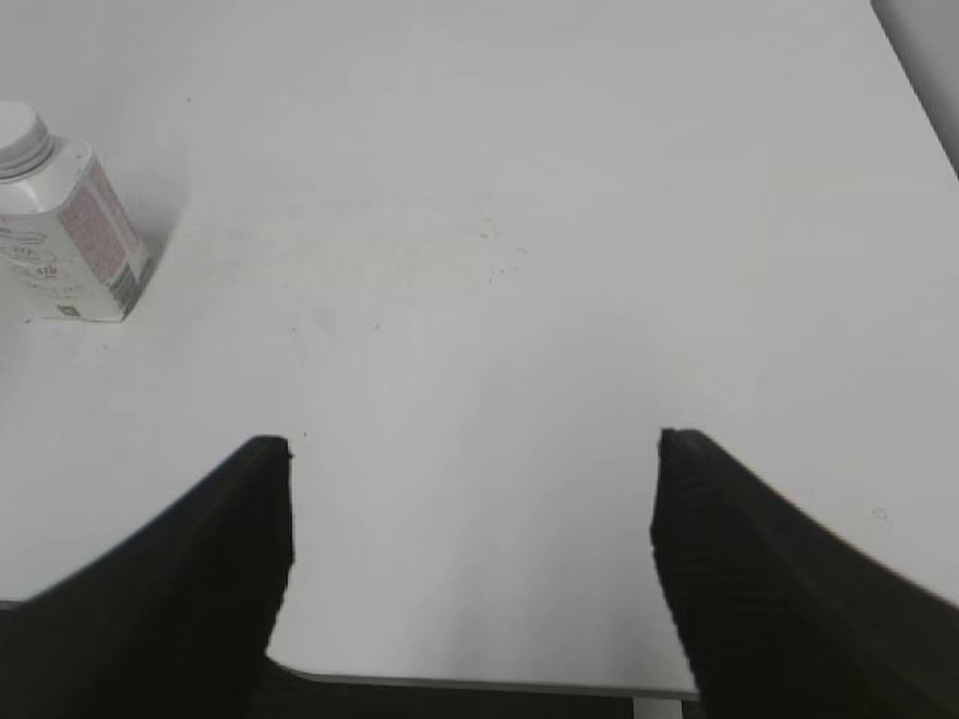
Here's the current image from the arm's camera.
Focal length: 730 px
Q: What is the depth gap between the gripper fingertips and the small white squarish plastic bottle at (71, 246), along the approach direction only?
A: 27.3 cm
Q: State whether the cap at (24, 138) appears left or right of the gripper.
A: Left
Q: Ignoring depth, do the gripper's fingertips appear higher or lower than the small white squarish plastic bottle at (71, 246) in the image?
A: Lower
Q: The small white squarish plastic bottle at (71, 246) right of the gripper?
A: No
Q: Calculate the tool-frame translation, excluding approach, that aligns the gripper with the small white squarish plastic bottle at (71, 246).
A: Left: 20.4 cm / down: 4.5 cm
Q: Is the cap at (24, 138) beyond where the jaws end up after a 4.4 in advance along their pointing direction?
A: Yes
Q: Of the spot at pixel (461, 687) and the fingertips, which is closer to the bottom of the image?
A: The spot at pixel (461, 687)
